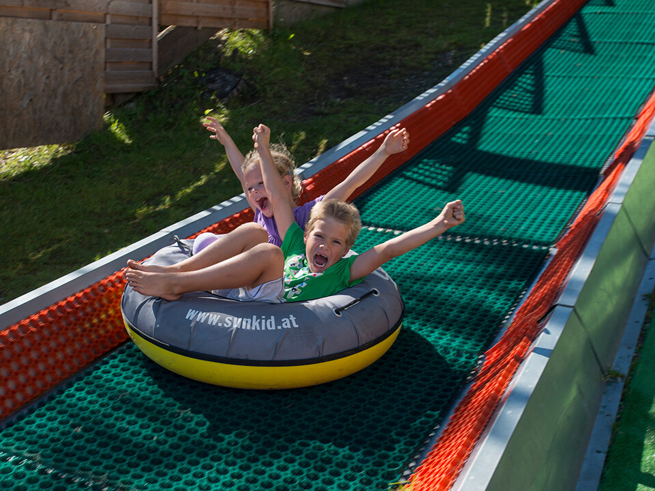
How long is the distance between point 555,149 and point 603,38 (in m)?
2.88

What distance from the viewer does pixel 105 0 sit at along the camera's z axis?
6.63m

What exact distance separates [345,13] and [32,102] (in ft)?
16.7

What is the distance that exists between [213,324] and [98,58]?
4467mm

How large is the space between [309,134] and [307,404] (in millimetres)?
4077

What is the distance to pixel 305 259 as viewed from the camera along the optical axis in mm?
3307

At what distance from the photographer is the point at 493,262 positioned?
394 centimetres

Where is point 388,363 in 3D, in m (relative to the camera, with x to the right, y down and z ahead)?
(0.26, 0.51, 3.03)

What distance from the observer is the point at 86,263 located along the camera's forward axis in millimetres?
4444

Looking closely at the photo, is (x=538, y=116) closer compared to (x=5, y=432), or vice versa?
(x=5, y=432)

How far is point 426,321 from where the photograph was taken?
338cm

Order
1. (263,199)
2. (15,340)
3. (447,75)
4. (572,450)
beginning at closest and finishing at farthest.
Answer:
(572,450), (15,340), (263,199), (447,75)

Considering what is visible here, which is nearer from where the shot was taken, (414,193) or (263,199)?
(263,199)

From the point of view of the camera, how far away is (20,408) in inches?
109

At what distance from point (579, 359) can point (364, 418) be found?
815 millimetres

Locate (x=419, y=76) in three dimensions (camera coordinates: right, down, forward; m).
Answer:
(1.02, -1.87, 7.75)

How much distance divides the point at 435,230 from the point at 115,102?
17.2 feet

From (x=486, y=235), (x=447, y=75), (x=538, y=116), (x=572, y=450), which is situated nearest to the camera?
(x=572, y=450)

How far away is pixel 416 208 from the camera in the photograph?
15.5 feet

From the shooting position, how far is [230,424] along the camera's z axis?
262 centimetres

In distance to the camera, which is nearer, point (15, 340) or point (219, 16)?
point (15, 340)

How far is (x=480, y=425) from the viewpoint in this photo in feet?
7.26

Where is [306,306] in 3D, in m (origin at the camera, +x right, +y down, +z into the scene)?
(-0.08, 0.24, 2.81)
